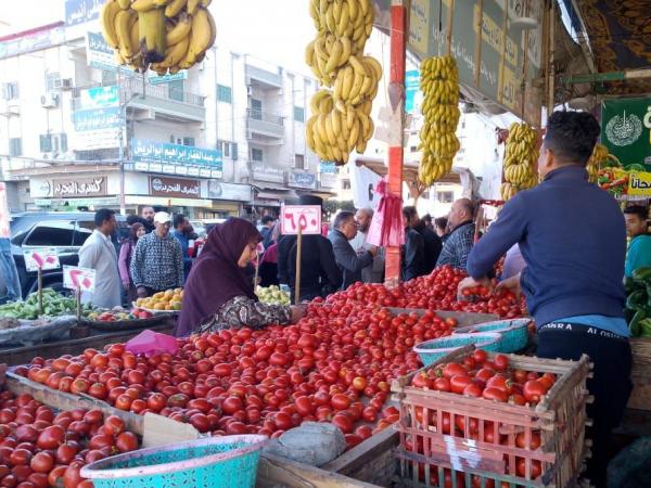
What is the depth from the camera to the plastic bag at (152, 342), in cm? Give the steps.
Opposite edges: (125, 344), (178, 343)
Real size across the line of sight: about 30.4 cm
Size in the image = sqrt((178 - 125)^2 + (344 - 343)^2) = 53 px
Focal length: about 530 px
Depth = focal length * real size / size in the image = 530 * 30.4 / 53 = 304.0 cm
